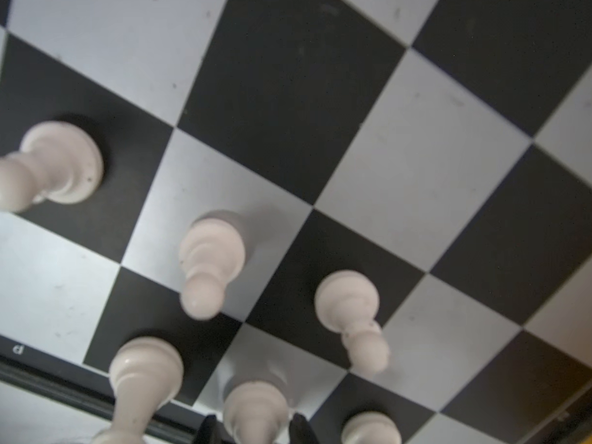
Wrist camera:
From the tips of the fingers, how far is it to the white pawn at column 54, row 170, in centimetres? My estimate: 8.1 centimetres.
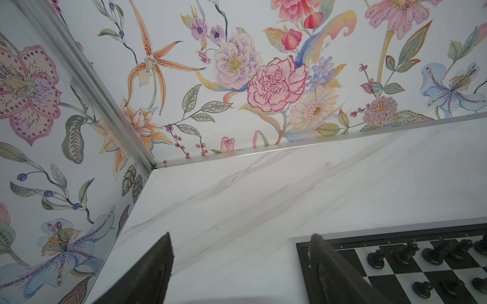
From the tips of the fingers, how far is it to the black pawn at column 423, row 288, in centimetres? My estimate: 28.1 centimetres.
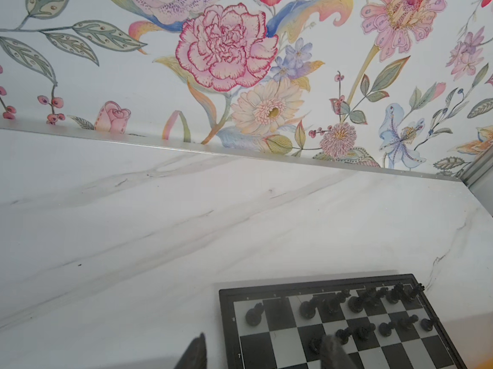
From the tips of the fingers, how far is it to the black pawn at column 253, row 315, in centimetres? My estimate: 24.6 centimetres.
